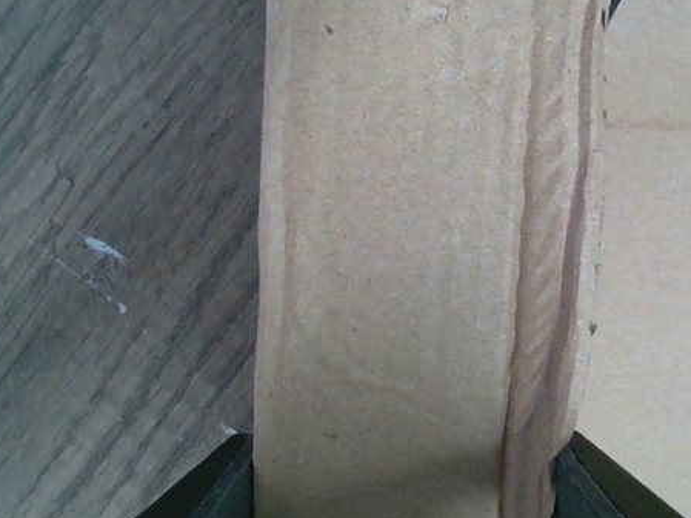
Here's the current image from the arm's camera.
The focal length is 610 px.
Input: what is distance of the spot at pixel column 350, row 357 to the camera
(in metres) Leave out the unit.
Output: 0.079
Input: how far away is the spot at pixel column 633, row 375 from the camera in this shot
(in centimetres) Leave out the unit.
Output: 17.2
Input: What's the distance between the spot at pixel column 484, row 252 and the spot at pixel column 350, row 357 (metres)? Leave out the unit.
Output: 0.022
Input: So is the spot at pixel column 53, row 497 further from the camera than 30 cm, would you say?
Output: No
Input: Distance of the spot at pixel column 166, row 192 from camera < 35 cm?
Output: Yes
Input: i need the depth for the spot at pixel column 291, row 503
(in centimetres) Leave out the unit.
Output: 8.2
